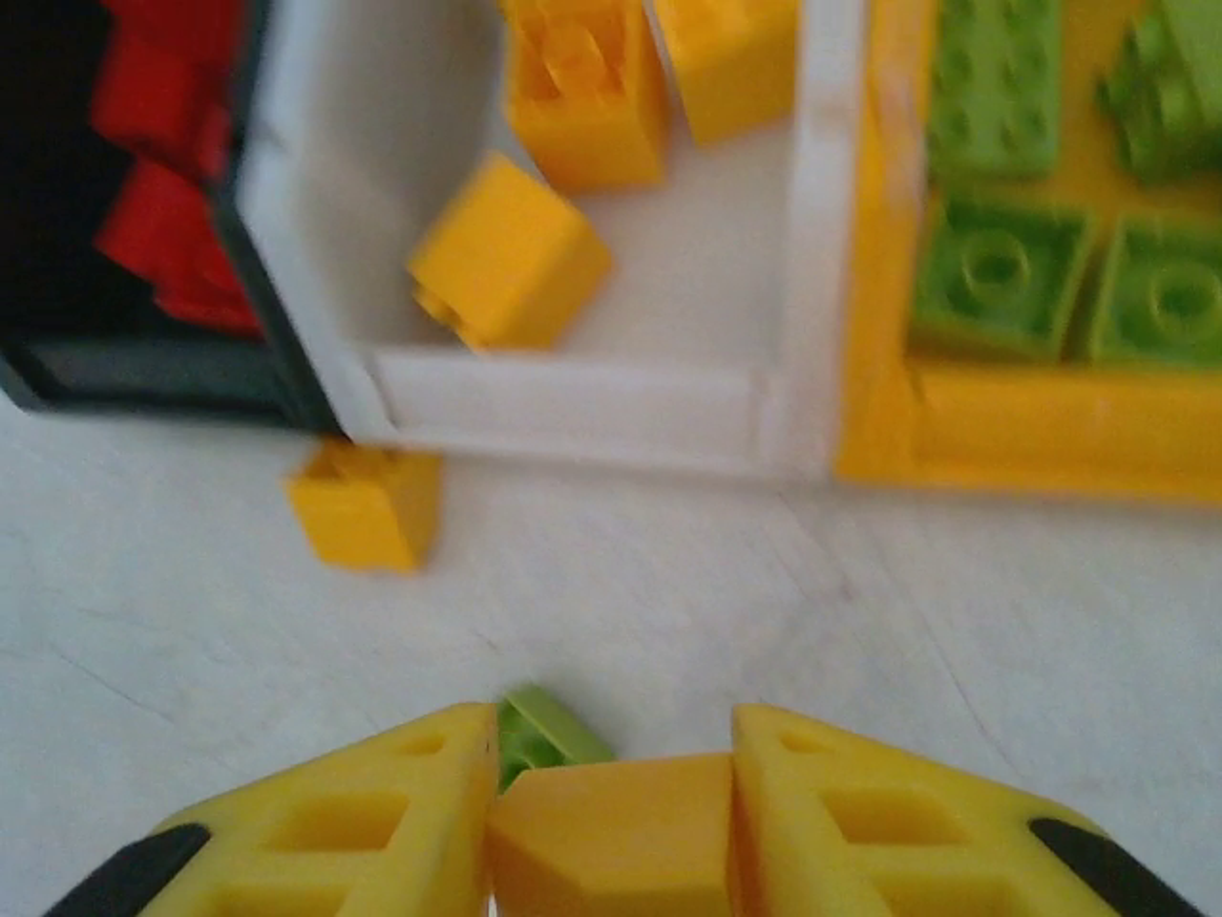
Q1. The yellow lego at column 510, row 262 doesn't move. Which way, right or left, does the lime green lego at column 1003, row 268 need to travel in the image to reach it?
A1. Left.

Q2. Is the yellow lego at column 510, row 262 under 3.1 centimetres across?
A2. Nope.

